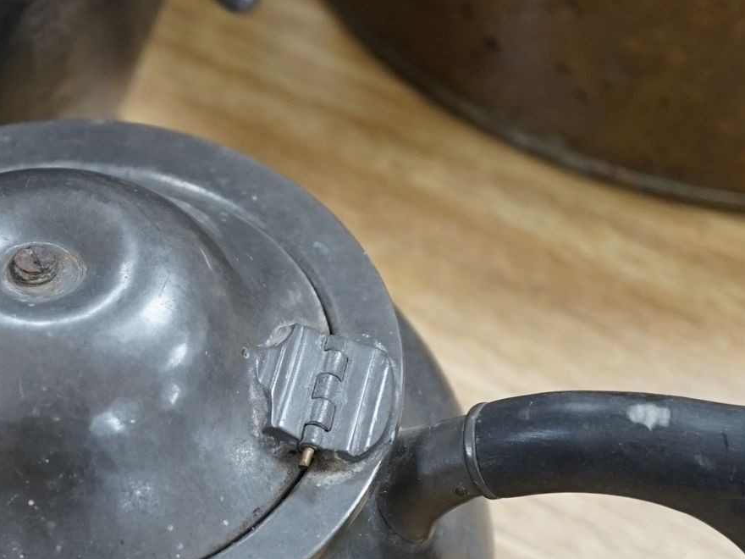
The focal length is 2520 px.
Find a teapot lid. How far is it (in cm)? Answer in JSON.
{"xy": [57, 362], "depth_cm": 42.9}
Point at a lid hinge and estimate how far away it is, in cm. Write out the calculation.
Position in the image: (327, 393)
Edges: (259, 351), (389, 429)
Size in pixels = √((389 - 259)² + (429 - 351)²) = 152 px
Real size ≈ 2.7 cm
Distance from the camera = focal length × real size / size in pixels = 2520 × 2.7 / 152 = 44.8 cm
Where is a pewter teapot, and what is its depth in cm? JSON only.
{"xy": [113, 528], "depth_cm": 42.8}
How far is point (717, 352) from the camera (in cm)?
61.2
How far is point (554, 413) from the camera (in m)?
0.420
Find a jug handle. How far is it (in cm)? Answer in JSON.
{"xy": [682, 478], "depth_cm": 41.0}
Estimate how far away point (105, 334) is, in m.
0.431
